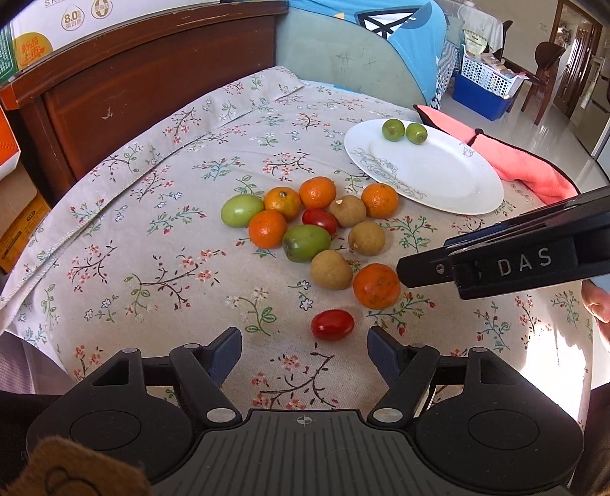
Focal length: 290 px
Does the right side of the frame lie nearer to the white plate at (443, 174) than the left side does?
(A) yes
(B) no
(A) yes

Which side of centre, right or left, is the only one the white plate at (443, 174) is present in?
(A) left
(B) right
(B) right

